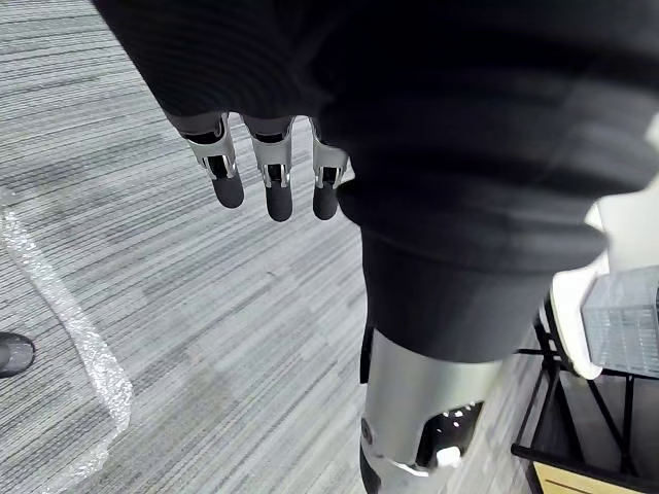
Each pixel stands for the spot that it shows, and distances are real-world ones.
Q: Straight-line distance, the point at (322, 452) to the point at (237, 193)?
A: 843 millimetres
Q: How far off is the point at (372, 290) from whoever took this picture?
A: 85 millimetres
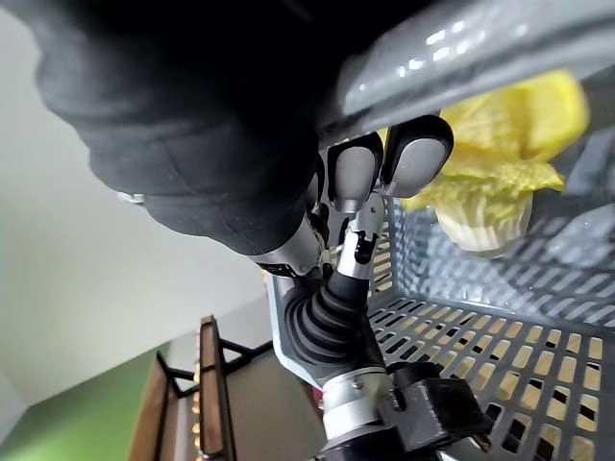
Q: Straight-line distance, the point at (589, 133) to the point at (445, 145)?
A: 209 millimetres
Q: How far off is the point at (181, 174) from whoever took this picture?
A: 57 millimetres
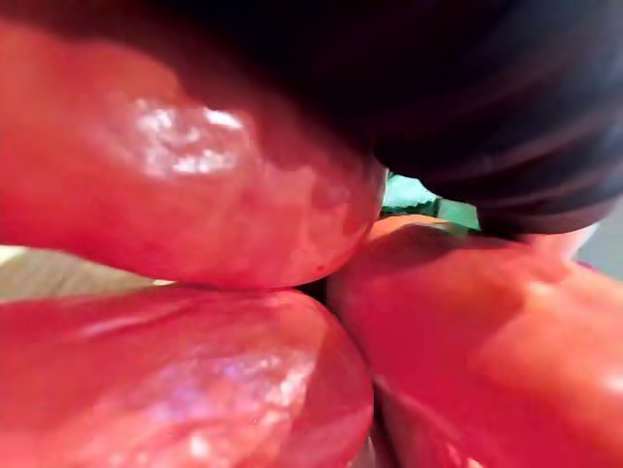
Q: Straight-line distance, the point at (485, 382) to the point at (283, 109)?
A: 80 millimetres
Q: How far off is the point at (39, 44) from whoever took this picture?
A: 46 millimetres
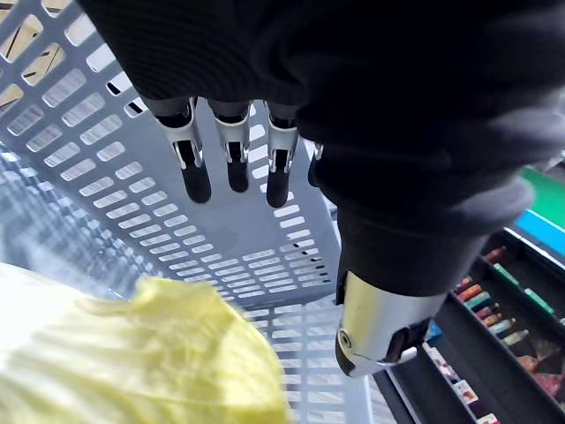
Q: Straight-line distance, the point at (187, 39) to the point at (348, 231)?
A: 77 millimetres
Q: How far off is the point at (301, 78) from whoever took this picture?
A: 68 millimetres
